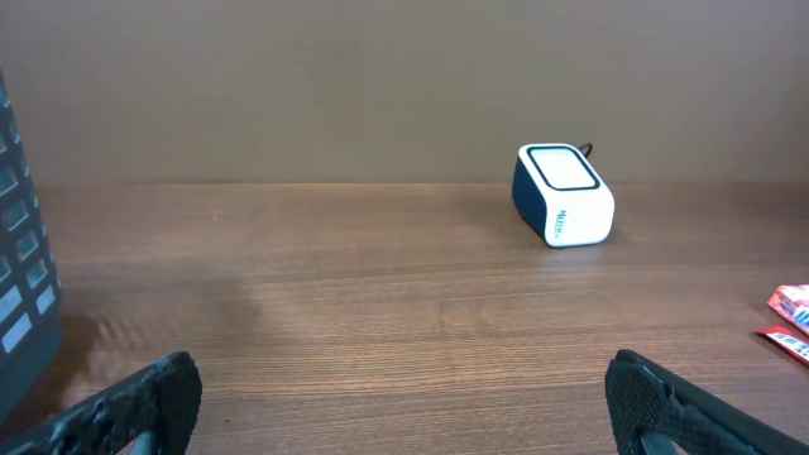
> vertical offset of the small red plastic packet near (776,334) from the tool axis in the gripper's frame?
Down: 0.167 metres.
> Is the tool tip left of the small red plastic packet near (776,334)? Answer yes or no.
Yes.
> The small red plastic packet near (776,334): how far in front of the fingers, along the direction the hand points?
Approximately 0.208 metres.
